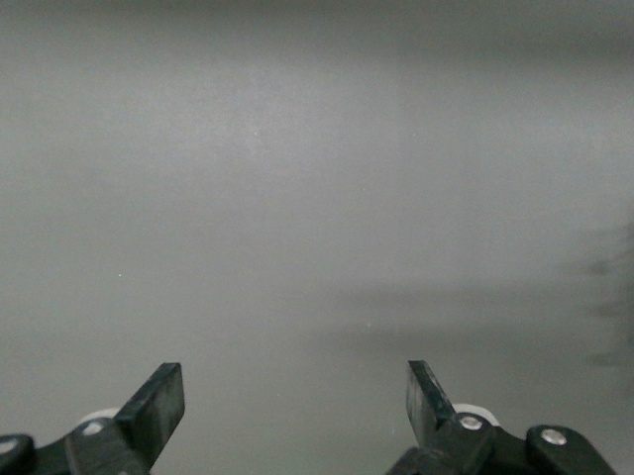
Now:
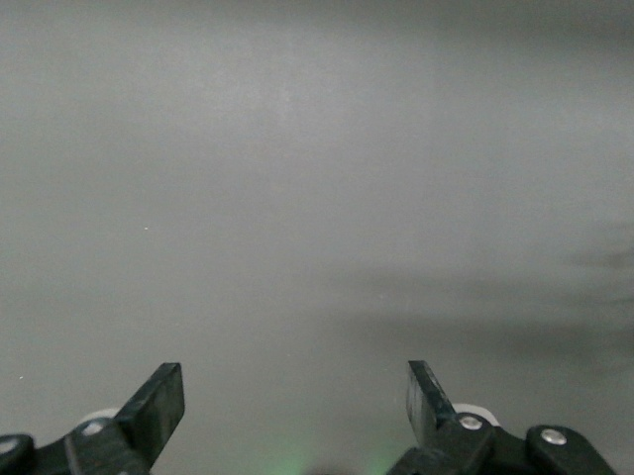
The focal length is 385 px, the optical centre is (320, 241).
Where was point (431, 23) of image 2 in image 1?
[391, 49]
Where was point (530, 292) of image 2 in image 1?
[519, 306]
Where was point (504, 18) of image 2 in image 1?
[461, 40]
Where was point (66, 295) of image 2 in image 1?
[39, 353]
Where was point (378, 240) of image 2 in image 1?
[361, 268]
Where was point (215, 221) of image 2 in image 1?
[191, 262]
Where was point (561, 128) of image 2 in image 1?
[529, 141]
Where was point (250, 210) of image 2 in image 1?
[226, 248]
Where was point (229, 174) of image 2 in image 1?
[202, 213]
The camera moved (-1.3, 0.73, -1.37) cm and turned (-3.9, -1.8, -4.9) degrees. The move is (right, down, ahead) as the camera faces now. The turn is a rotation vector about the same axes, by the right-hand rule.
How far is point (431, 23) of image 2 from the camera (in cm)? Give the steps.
Match in image 1: (391, 49)
Lens distortion: small
Corrected for the turn = (391, 49) rotated by (3.9, 1.8, 4.9) degrees = (425, 21)
Disparity in x = 425 - 431 = -6 px, too small to triangulate
Depth by eye ≈ 52.6 cm
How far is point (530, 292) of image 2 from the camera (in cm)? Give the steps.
Match in image 1: (519, 306)
Lens distortion: small
Corrected for the turn = (519, 306) rotated by (3.9, 1.8, 4.9) degrees = (527, 298)
Disparity in y = 298 - 292 = 6 px, too small to triangulate
Depth by eye ≈ 59.1 cm
